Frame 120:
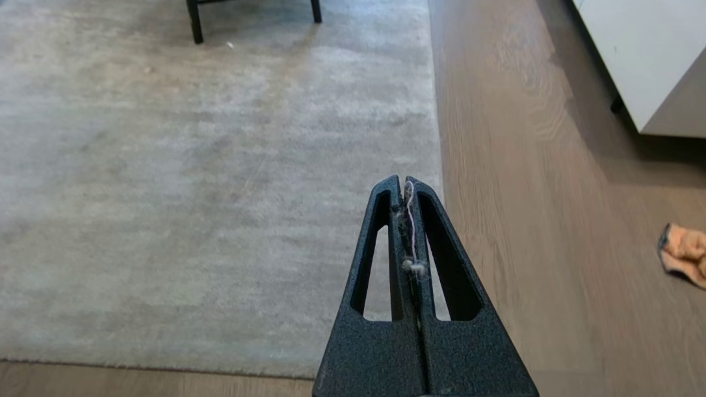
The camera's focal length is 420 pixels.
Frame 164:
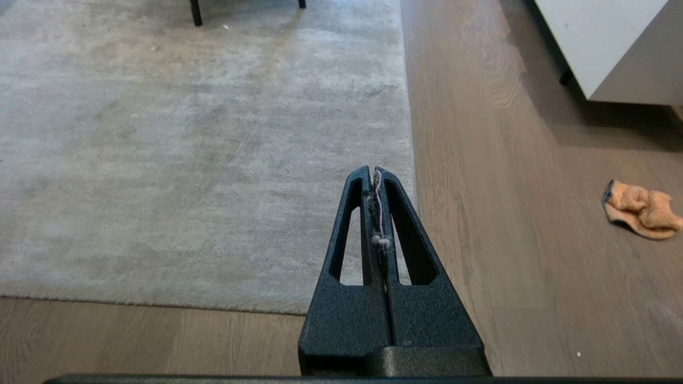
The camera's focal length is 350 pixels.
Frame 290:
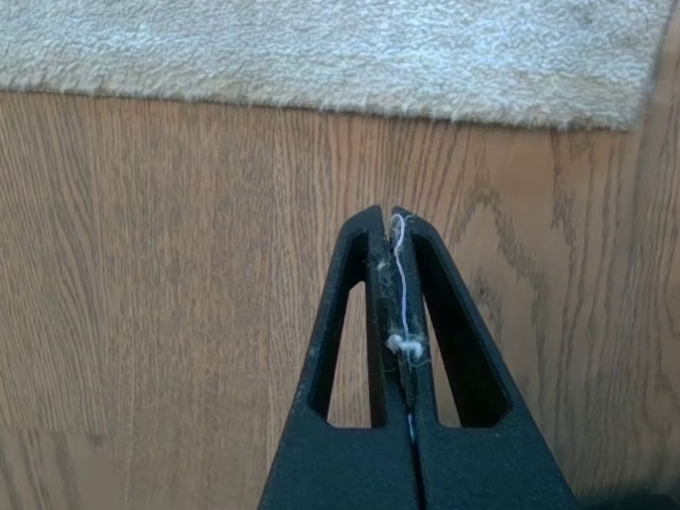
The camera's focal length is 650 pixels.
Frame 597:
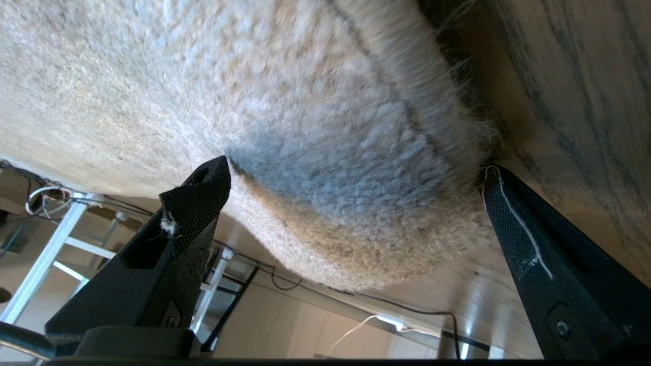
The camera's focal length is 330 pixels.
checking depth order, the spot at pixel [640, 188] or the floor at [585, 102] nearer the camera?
floor at [585, 102]
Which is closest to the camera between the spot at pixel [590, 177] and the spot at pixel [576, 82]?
spot at pixel [576, 82]
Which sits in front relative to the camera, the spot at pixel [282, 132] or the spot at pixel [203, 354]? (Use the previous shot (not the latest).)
spot at pixel [282, 132]
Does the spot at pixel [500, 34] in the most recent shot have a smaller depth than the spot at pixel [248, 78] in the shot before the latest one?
Yes
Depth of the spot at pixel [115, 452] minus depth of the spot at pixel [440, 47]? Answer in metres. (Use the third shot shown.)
0.152
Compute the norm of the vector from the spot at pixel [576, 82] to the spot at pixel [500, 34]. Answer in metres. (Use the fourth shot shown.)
0.022
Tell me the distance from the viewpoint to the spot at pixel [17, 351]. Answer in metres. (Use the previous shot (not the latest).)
0.500
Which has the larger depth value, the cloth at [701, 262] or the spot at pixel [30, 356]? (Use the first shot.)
cloth at [701, 262]
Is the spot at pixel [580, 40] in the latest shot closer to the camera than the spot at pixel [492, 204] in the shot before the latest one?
Yes
